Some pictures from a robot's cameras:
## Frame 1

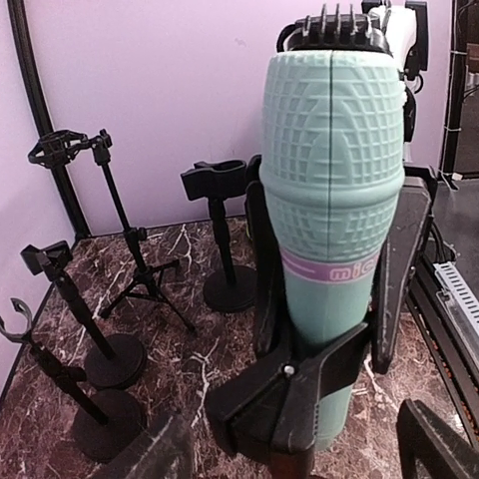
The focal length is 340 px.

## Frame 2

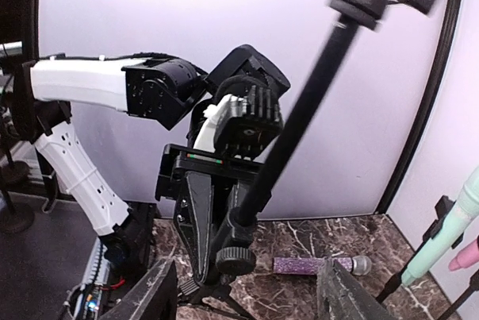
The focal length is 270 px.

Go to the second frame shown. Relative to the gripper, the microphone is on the right.
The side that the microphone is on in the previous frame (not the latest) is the right.
